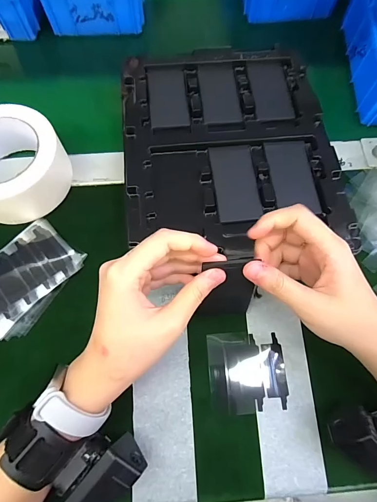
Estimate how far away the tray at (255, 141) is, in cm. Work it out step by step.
Endpoints: (124, 167), (341, 167)
Actual span ≈ 24.0 cm
Span in pixels = 341 − 124 = 217 px
Focal length ≈ 320 px
Distance from the camera = focal length × actual span / span in pixels = 320 × 24.0 / 217 = 35.4 cm
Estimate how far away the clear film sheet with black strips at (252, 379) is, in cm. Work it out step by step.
Endpoints: (208, 374), (286, 374)
Actual span ≈ 7.1 cm
Span in pixels = 286 − 208 = 78 px
Distance from the camera = focal length × actual span / span in pixels = 320 × 7.1 / 78 = 29.1 cm
